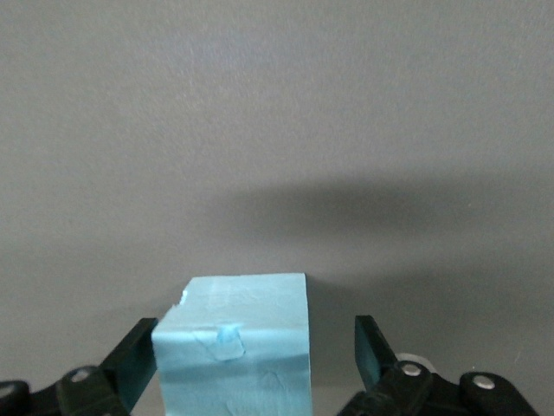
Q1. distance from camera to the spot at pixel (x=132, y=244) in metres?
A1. 0.183m.

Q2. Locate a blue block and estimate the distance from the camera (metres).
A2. (x=233, y=347), 0.125m

